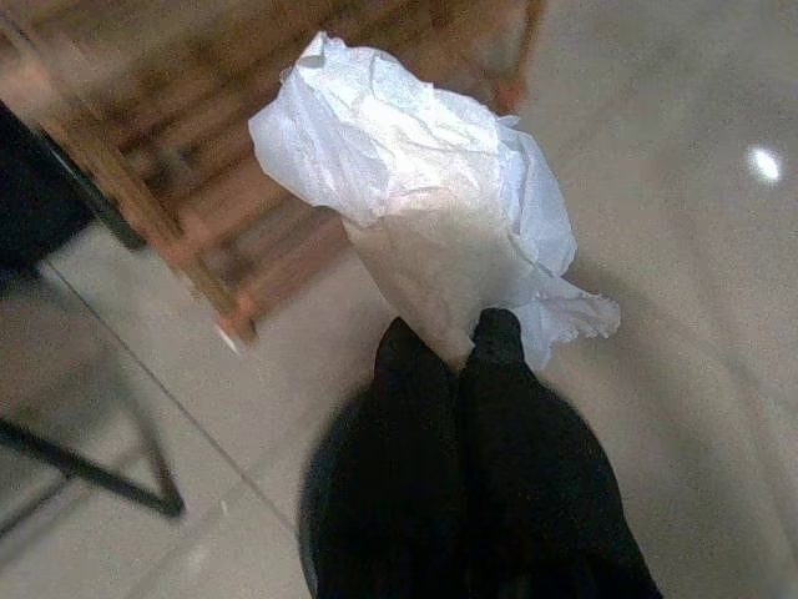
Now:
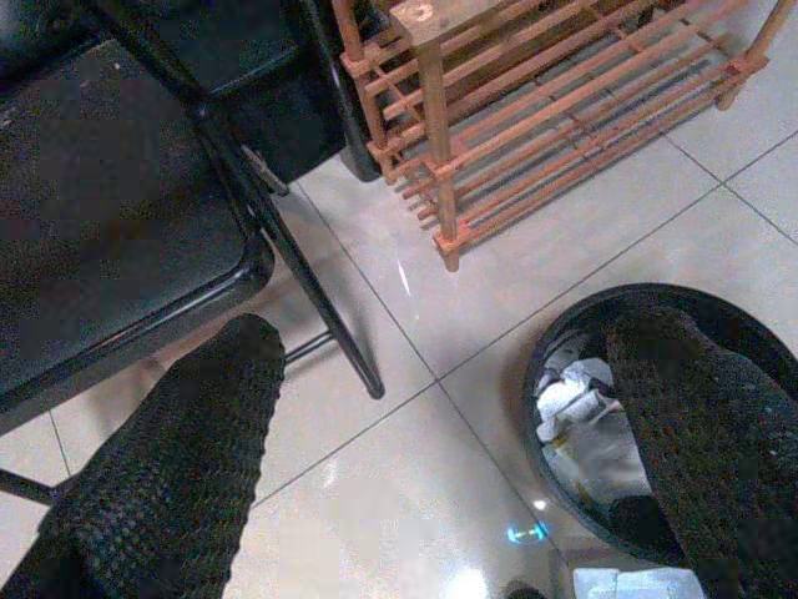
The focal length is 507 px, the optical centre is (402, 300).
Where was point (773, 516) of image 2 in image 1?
on the gripper
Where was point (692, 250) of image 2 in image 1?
hidden
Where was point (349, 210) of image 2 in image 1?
[121, 289]
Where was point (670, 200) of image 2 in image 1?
hidden
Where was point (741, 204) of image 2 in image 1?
hidden
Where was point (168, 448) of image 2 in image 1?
on the gripper
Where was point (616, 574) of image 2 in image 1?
out of view
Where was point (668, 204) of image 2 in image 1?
hidden
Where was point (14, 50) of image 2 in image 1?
out of view
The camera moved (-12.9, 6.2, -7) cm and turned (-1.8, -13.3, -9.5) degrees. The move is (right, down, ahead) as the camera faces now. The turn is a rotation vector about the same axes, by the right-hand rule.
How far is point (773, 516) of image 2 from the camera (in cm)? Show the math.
In image 1: it moves with the camera, so can't triangulate
Estimated depth ≈ 5.7 cm
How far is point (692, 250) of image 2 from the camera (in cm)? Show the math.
In image 1: hidden, so can't triangulate
Estimated depth ≈ 76.4 cm
